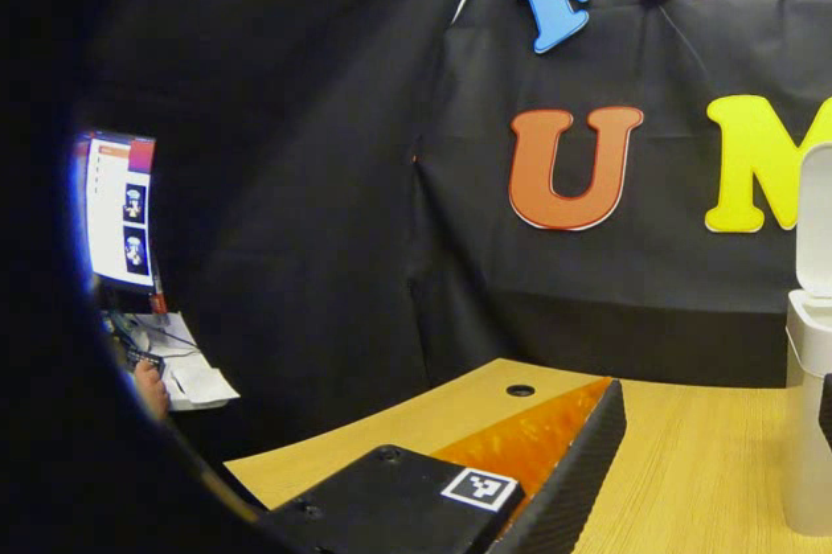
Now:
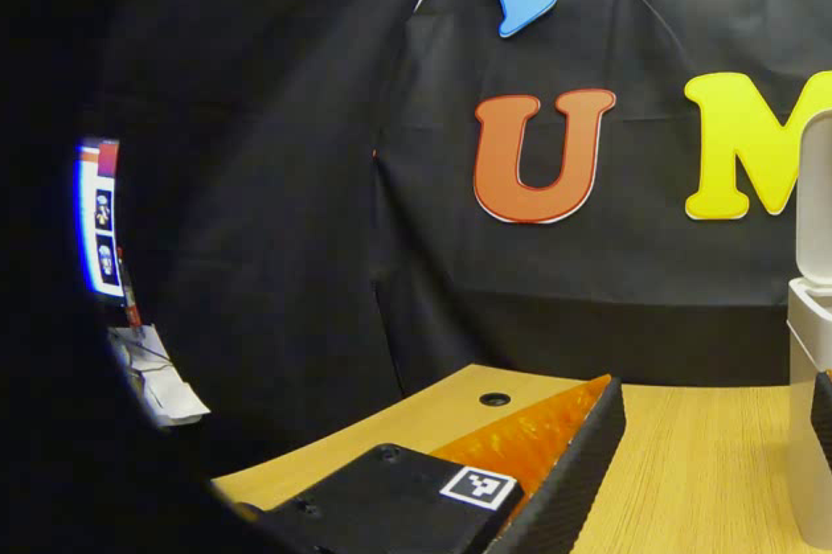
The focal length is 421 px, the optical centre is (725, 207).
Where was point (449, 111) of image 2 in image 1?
[486, 122]
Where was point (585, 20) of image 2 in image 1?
[615, 39]
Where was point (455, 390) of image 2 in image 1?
[481, 382]
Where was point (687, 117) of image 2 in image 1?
[708, 136]
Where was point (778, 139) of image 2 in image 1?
[793, 159]
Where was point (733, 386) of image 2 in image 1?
[741, 386]
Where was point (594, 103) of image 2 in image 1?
[623, 120]
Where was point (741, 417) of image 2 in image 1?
[745, 417]
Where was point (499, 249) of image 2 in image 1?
[531, 253]
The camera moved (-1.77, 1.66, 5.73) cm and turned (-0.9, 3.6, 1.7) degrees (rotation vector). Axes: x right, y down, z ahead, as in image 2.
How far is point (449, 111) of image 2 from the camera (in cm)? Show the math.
Match in image 1: (486, 122)
Lens distortion: too large to triangulate
Depth by eye ≈ 70.2 cm
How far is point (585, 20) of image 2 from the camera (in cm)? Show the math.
Match in image 1: (615, 39)
Lens distortion: too large to triangulate
Depth by eye ≈ 73.7 cm
